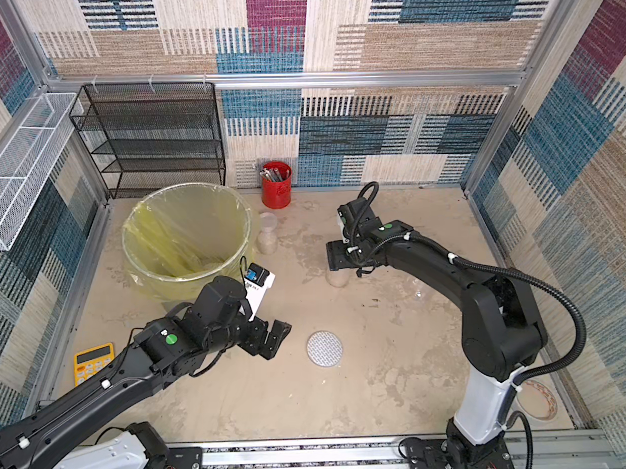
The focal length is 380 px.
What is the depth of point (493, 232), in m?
1.16
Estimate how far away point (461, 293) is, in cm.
53.4
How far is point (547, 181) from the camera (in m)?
0.92
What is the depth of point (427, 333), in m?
0.93
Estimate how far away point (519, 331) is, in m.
0.52
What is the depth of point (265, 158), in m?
1.18
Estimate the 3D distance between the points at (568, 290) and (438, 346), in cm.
31.4
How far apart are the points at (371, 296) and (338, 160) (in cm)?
44.4
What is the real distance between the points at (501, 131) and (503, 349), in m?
0.81
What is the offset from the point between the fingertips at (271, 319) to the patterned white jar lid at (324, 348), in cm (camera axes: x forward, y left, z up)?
13.5, -12.4, -10.0
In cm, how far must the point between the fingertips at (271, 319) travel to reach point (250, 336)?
10.4
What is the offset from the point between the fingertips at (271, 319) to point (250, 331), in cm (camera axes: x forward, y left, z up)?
-9.9, 3.5, 0.5
